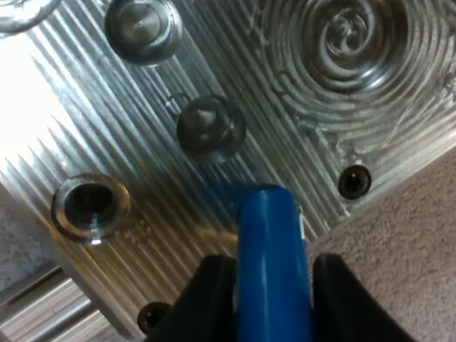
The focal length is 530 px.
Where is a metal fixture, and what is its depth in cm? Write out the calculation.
Location: (143, 20)
Edges: (106, 33), (181, 20)
Size in pixels = √((181 − 106)² + (33 − 20)²) = 76 px
Real size ≈ 1.8 cm
Distance = focal length × real size / size in pixels = 530 × 1.8 / 76 = 12.6 cm
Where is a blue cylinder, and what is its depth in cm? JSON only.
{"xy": [273, 276], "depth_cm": 10.7}
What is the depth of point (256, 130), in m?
0.14
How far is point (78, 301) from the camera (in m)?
0.18
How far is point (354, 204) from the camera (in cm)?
15.5
